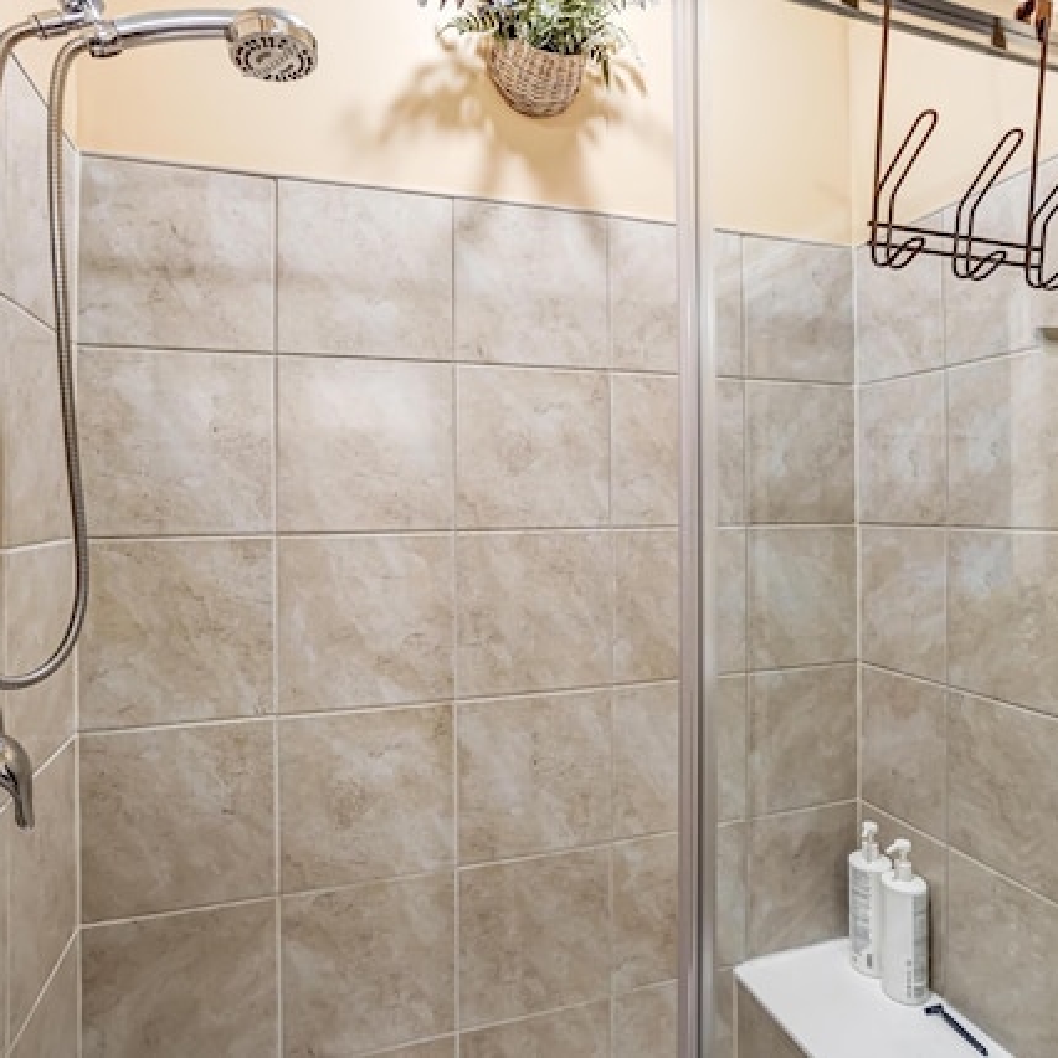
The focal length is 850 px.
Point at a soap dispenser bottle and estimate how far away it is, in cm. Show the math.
Position in the image: (905, 930)
Edge pixels: (902, 840), (905, 1002)
Apparent size = √((905 - 902)² + (1002 - 840)²) = 162 px
True size ≈ 25.3 cm
Depth = focal length × true size / apparent size = 850 × 25.3 / 162 = 132.7 cm
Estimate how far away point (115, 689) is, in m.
1.228
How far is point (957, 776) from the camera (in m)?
1.297
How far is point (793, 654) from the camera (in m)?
1.323
